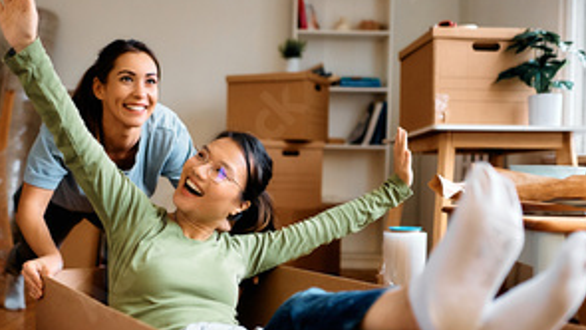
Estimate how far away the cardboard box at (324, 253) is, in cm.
283.2
